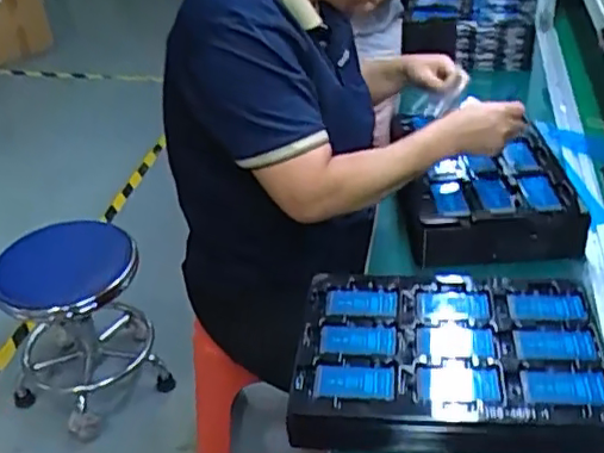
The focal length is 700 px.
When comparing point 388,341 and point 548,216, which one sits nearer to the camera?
point 388,341

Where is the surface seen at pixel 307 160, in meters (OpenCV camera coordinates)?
(0.008, -0.087, 0.924)

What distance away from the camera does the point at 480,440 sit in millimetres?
682

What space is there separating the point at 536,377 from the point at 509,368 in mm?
29

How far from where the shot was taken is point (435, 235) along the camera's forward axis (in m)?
0.938

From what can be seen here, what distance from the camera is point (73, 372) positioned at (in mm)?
1707

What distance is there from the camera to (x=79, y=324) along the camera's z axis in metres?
1.754

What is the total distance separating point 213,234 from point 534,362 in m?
0.540

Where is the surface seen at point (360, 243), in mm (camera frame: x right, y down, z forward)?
(90, 27, 1069)

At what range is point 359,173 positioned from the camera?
971 millimetres

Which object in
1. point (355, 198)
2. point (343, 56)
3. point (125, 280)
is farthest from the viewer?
point (125, 280)

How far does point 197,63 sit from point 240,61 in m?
0.060

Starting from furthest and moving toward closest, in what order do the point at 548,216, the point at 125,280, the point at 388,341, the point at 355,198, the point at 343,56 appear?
the point at 125,280, the point at 343,56, the point at 355,198, the point at 548,216, the point at 388,341

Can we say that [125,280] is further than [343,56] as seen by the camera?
Yes

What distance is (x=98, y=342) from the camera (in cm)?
174.7

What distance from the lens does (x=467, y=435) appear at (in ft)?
2.233

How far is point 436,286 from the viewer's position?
843 mm

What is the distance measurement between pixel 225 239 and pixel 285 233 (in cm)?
11.6

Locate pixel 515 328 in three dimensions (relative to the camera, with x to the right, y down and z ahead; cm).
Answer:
(24.2, 11.6, 78.3)

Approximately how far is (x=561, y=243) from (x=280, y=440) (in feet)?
3.293

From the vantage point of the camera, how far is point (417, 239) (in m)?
1.033

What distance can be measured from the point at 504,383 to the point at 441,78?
0.659 meters

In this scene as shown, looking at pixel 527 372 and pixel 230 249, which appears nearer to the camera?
pixel 527 372
